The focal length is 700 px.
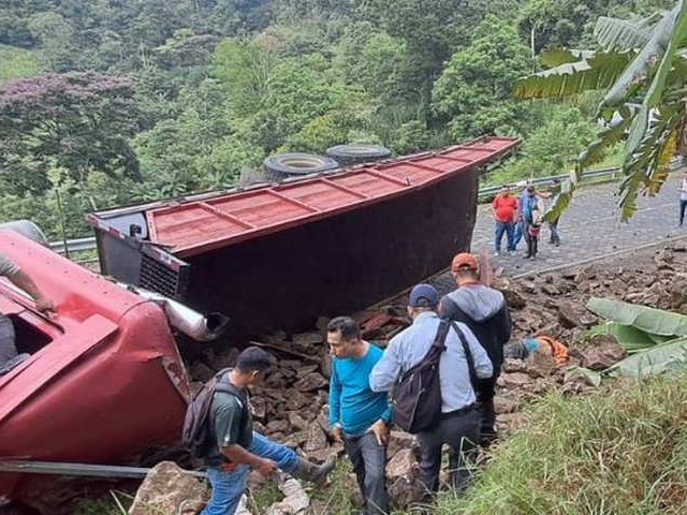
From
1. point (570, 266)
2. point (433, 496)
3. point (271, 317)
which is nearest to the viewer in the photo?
point (433, 496)

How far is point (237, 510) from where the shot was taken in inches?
153

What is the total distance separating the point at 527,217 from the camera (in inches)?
383

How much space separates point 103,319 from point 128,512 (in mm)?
1121

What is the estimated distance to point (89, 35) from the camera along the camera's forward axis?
43161 mm

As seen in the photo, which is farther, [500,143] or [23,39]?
[23,39]

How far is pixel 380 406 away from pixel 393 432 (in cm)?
89

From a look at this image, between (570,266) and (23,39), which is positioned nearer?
(570,266)

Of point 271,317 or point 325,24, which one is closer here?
point 271,317

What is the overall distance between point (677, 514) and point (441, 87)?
23.0m

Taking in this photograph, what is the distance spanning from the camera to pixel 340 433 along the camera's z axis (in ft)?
12.6

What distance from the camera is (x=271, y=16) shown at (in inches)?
1994

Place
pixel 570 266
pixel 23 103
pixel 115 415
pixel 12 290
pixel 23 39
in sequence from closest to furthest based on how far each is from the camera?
1. pixel 115 415
2. pixel 12 290
3. pixel 570 266
4. pixel 23 103
5. pixel 23 39

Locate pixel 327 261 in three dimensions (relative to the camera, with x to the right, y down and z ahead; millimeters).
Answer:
(-154, 39, 7231)

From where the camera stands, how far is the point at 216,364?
6.23 meters

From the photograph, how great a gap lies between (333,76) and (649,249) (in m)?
24.5

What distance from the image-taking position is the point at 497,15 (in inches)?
1185

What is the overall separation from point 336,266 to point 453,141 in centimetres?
1792

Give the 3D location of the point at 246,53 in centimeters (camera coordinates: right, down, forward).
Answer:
(-469, -998, 3449)

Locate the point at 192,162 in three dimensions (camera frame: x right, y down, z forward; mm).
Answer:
(-4958, -3146, 23550)

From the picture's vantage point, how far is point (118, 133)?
19.9m

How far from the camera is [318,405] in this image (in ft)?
18.9

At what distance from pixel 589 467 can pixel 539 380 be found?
6.99ft
